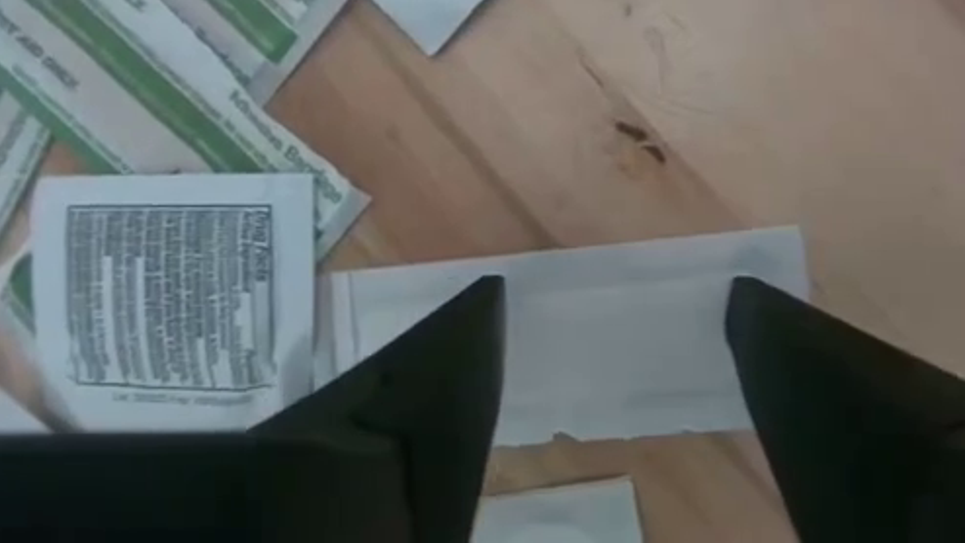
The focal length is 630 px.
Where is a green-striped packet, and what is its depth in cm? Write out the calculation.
Pixel: (47, 16)
Edges: (87, 167), (198, 39)
Size in pixels = √((198 - 87)² + (167 - 39)²) = 169 px
Actual size ≈ 2.9 cm
Depth = focal length × actual size / size in pixels = 630 × 2.9 / 169 = 10.8 cm
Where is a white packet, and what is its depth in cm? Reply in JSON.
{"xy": [174, 260], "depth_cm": 10.3}
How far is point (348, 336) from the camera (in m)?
0.102
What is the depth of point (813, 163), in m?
0.095
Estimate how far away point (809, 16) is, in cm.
9.4
